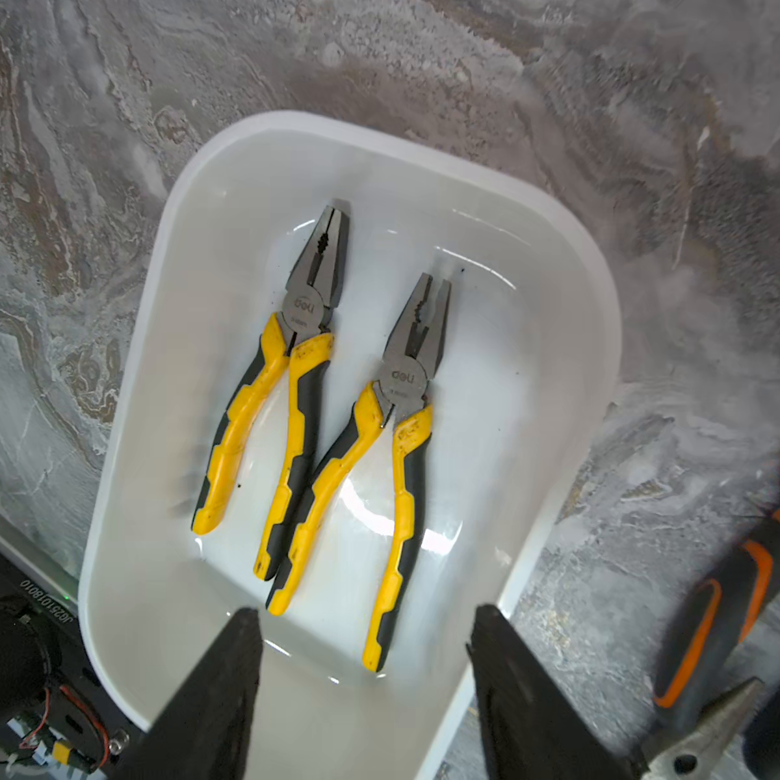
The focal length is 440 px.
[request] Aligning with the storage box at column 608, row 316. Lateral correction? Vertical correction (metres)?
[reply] right by 0.067 and up by 0.048
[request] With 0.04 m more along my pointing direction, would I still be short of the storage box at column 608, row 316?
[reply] Yep.
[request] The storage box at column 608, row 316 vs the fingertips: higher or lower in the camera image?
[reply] Higher.
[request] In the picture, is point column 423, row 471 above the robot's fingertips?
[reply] Yep.
